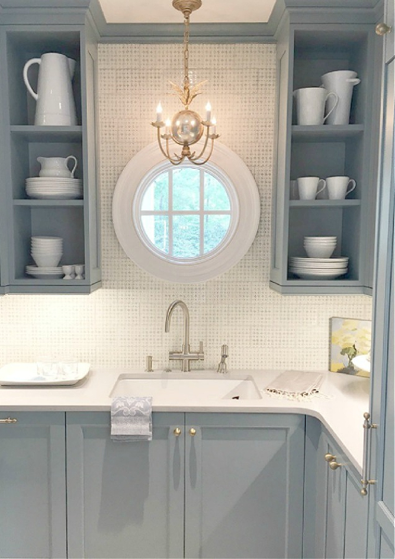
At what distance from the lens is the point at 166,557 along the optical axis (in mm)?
2086

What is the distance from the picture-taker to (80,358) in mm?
2559

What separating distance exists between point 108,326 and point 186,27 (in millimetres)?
1499

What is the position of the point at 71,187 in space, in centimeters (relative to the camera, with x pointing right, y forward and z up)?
(-60, 226, 44)

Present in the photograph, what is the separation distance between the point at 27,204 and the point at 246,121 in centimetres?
117

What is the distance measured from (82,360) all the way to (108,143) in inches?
45.4

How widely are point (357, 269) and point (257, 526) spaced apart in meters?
1.24

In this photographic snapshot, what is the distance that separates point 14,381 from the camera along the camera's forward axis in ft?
7.30

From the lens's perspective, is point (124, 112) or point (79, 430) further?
point (124, 112)

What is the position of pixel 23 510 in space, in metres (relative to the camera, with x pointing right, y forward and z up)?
(-0.76, 2.07, -1.01)

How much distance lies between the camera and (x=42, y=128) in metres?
2.19

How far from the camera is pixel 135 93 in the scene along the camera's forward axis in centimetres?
243

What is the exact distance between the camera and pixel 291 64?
213 centimetres

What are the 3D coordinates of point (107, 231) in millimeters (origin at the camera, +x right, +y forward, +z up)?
(-477, 2506, 255)

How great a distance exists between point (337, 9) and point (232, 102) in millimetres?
625

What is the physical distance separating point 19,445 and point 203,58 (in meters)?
2.04

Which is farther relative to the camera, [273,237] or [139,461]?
[273,237]

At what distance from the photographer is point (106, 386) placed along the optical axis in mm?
2275

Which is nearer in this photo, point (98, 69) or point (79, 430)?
point (79, 430)

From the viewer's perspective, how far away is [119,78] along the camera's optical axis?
2.42m

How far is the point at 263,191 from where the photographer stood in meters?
2.48
